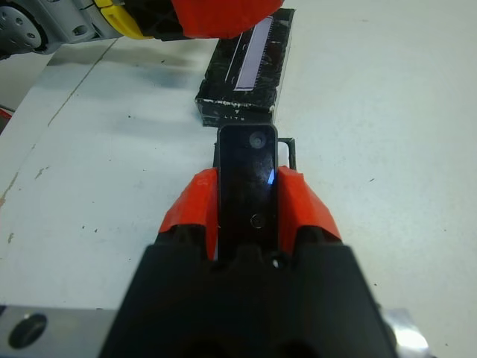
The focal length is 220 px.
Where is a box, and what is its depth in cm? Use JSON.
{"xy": [239, 91], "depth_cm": 15.8}
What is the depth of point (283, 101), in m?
0.18
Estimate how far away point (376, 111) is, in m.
0.17
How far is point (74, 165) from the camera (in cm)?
16.6
